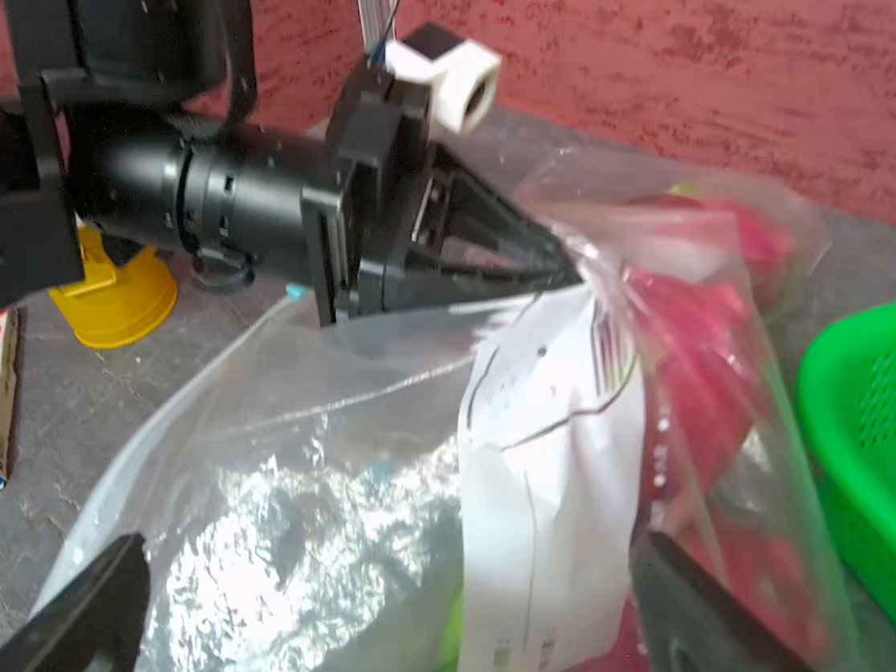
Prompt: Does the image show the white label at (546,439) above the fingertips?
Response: Yes

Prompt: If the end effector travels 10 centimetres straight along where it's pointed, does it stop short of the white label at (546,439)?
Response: No

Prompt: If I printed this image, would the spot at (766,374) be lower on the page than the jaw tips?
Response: No

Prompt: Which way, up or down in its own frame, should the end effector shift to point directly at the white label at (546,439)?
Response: Down

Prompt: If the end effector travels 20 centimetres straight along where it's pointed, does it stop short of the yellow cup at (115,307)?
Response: Yes

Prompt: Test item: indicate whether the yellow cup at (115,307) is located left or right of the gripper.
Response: Left

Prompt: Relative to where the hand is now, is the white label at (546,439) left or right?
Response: Right

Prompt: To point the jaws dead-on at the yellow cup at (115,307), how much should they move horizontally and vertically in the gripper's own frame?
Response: 22.6 centimetres to the left, 14.0 centimetres down

